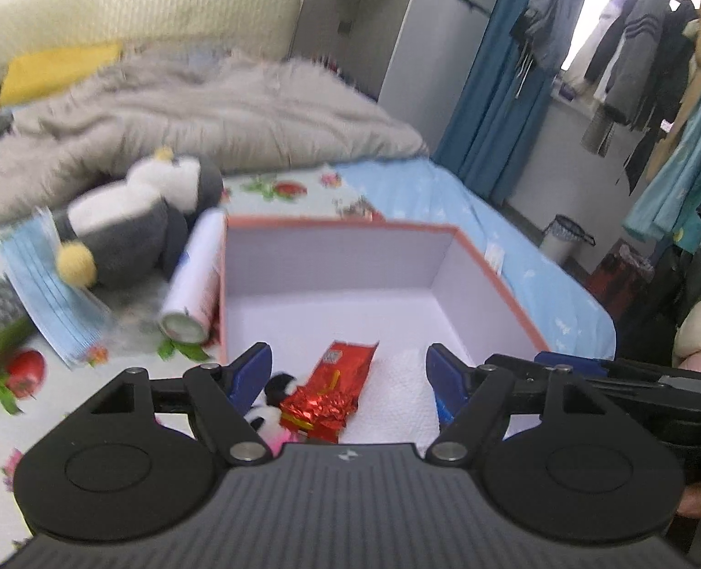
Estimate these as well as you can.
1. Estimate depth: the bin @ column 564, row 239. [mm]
~1747 millimetres
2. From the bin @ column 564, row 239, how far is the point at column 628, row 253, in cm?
~49.1 centimetres
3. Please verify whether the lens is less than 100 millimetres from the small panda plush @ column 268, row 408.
No
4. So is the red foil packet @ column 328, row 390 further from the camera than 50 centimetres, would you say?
No
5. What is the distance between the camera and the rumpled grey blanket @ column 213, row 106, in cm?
~62.6 centimetres
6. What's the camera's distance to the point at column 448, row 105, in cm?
~208.8 centimetres
